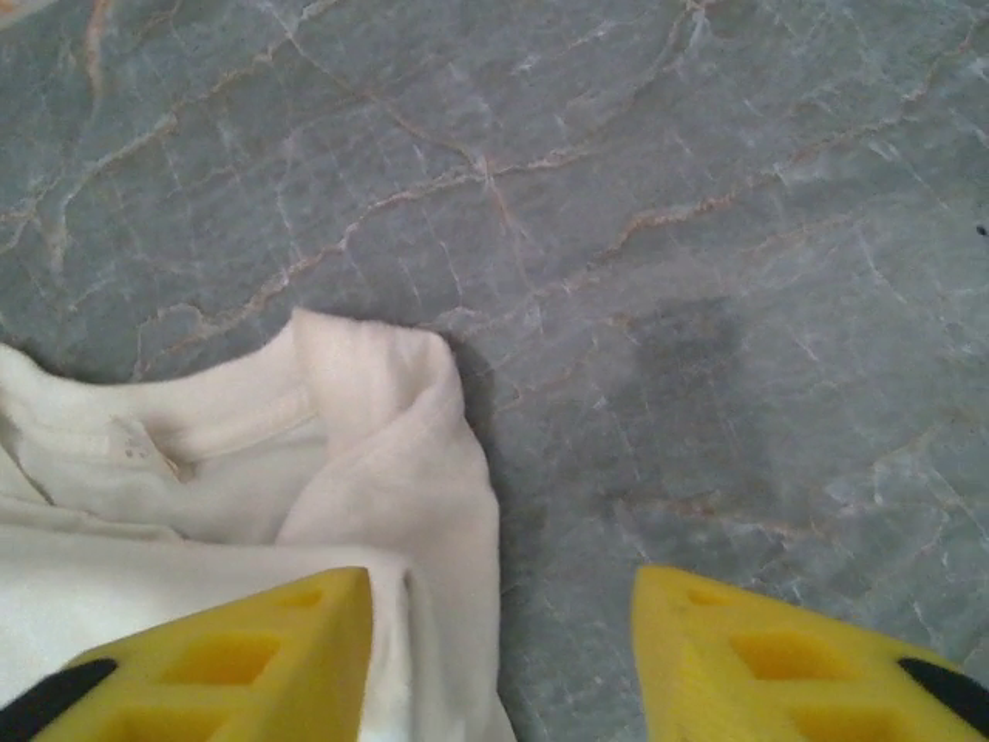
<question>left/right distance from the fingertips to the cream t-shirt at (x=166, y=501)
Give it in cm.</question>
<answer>left by 11.7 centimeters</answer>
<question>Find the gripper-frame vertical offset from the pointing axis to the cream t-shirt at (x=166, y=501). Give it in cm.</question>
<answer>down by 6.2 centimeters</answer>
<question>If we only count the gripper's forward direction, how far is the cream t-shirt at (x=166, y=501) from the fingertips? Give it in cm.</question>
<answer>9.9 centimeters</answer>
